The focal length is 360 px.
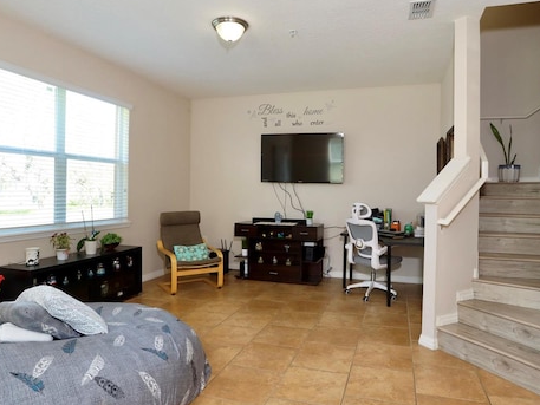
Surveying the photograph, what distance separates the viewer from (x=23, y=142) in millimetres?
3380

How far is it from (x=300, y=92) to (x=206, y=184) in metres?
2.05

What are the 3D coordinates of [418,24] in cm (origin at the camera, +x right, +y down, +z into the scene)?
(128, -153, 301)

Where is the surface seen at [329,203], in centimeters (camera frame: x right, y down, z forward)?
(85, 1, 514)

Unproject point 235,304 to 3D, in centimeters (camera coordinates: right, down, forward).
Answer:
(-36, 109, 397)

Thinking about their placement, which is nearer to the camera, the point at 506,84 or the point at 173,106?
the point at 506,84

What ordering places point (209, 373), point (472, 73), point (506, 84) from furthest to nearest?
point (506, 84), point (472, 73), point (209, 373)

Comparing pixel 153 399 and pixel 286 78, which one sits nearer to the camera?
pixel 153 399

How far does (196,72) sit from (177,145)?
1409mm

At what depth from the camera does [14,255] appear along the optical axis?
334 cm

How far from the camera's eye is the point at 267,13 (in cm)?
292

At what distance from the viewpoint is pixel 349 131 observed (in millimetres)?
5033

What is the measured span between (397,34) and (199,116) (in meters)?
3.44

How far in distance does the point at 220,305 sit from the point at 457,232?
246cm

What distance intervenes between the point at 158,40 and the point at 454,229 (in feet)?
10.4

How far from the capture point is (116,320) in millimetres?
2282

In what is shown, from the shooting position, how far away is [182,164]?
18.6 ft

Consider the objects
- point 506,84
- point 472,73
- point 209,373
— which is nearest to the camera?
point 209,373

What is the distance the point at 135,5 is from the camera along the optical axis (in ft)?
9.34

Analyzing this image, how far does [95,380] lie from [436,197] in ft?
8.01

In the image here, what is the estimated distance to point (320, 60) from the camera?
3.95m

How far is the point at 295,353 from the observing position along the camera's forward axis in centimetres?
275

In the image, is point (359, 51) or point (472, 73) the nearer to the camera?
point (472, 73)
